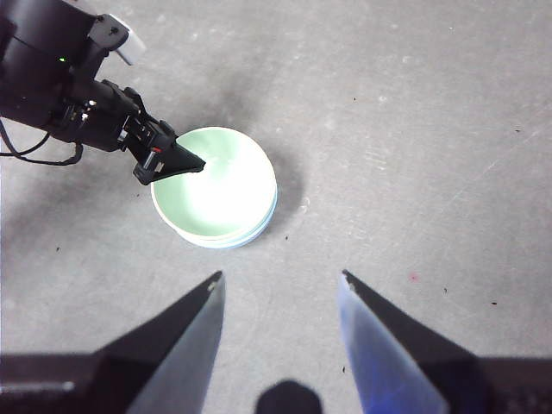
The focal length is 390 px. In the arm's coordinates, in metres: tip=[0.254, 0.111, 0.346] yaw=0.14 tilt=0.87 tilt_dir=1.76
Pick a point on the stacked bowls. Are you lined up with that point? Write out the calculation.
Stacked bowls: pixel (220, 181)
Going straight down, the gripper lands at: (294, 375)
Gap right in the picture: about -0.095 m
Gap up in the picture: about 0.226 m
Picture right, in the arm's axes = (cos(yaw), sin(yaw)) = (cos(0.14), sin(0.14)) = (0.990, 0.140)
Picture up, in the arm's axes = (-sin(yaw), cos(yaw)) = (-0.140, 0.990)
Move = gap right * picture right + gap up * picture up = -0.095 * (0.990, 0.140) + 0.226 * (-0.140, 0.990) = (-0.126, 0.210) m
Target = tip + move = (0.254, 0.111) + (-0.126, 0.210) = (0.128, 0.321) m
Length of the move = sqrt((-0.126)^2 + 0.210^2) = 0.245 m
Lined up (within 0.02 m)? 0.245 >= 0.02, so no
